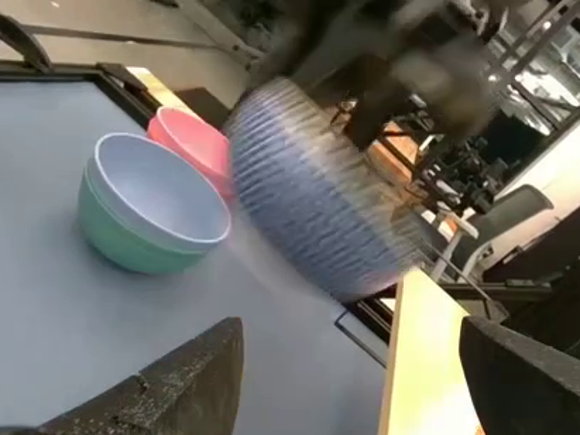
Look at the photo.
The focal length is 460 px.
- Distance of the green bowl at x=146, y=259 from the gripper fingertips?
A) 18.0 centimeters
B) 8.8 centimeters
C) 4.3 centimeters
D) 37.0 centimeters
- D
